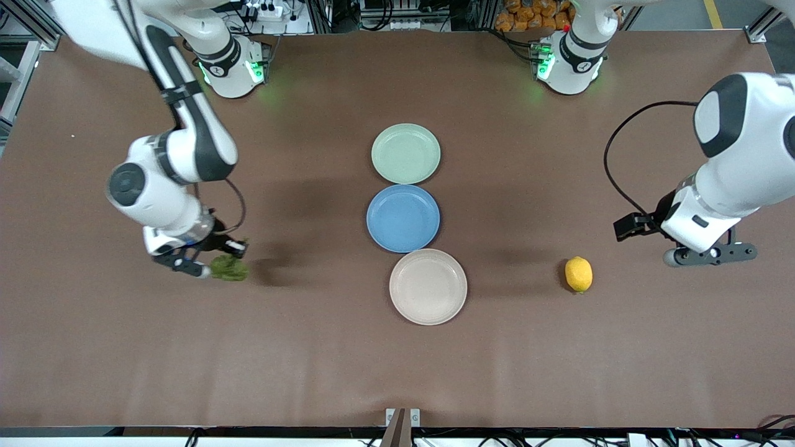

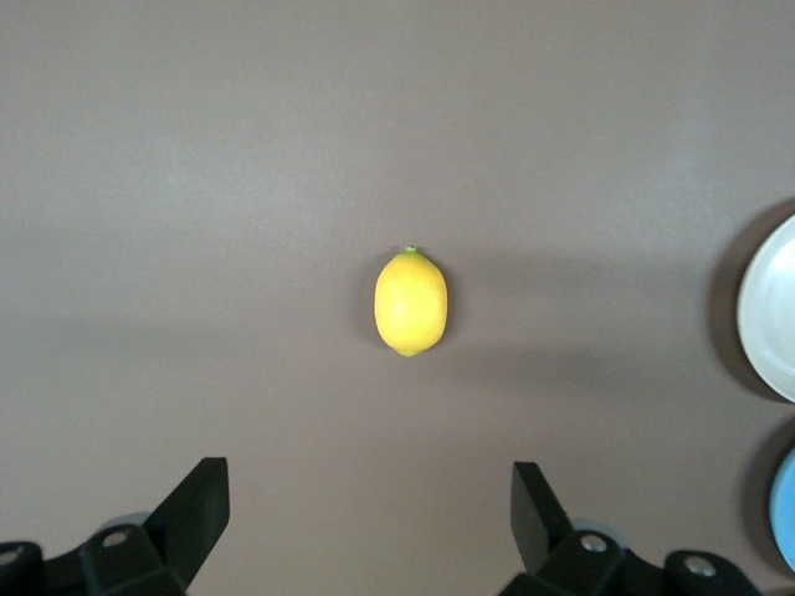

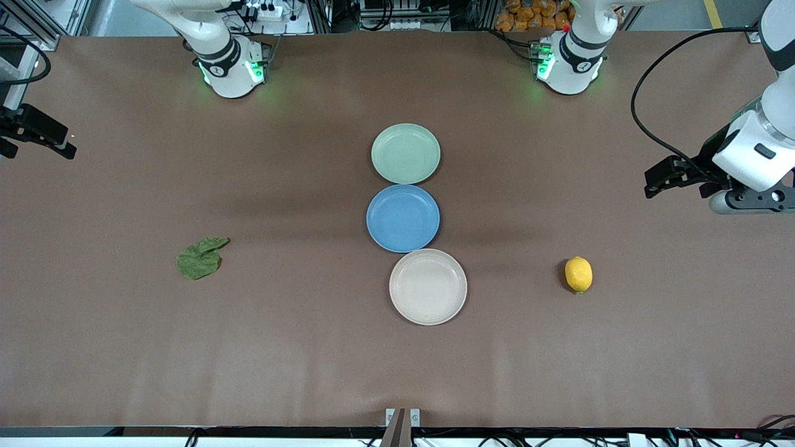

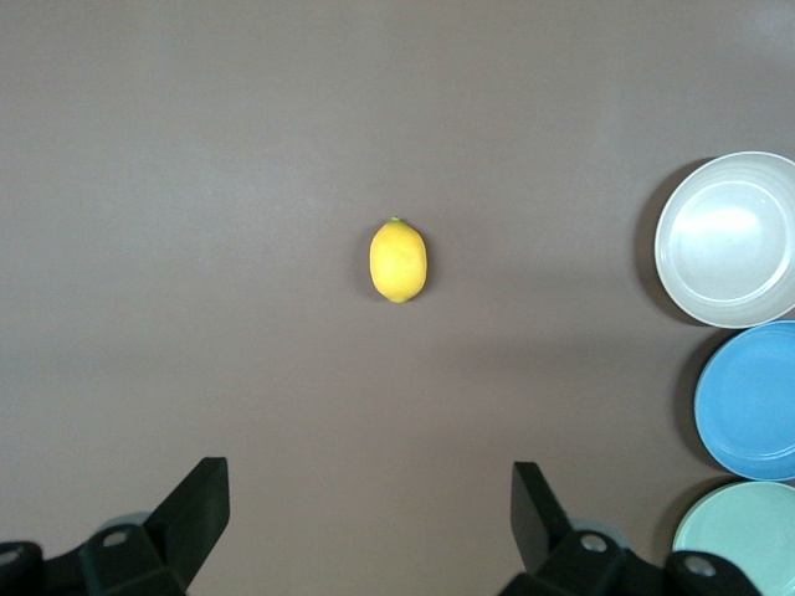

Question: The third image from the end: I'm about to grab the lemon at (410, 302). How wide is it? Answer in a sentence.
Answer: I'd put it at 6.1 cm.

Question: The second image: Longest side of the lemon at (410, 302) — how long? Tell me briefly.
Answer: Around 9.5 cm, longest side.

